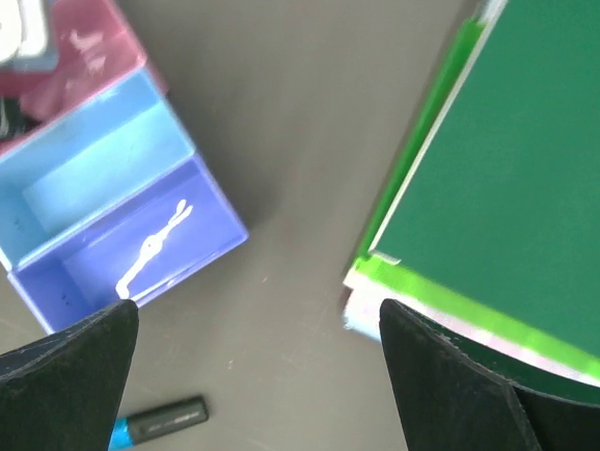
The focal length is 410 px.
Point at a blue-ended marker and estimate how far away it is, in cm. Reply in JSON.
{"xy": [159, 421], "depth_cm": 37.1}
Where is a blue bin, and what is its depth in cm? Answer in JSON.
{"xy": [81, 183], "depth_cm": 37.2}
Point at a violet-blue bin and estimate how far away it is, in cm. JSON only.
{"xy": [133, 255], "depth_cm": 37.0}
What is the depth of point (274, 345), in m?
0.382
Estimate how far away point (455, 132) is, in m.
0.328
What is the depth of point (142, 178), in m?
0.371
